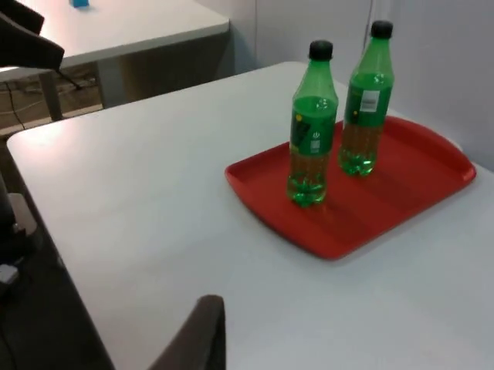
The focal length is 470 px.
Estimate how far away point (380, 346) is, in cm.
53.1
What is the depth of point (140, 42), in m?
1.261
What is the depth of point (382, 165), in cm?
80.4
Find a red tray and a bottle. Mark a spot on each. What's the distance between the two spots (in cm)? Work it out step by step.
Red tray: at (421, 169), depth ≈ 79.6 cm
Bottle: at (314, 99), depth ≈ 61.7 cm
Difference across the image ≈ 22.0 cm
Depth difference = 79.6 - 61.7 = 17.9 cm
Total distance = sqrt(difference across the image^2 + depth difference^2) = sqrt(22.0^2 + 17.9^2) = 28.4 cm
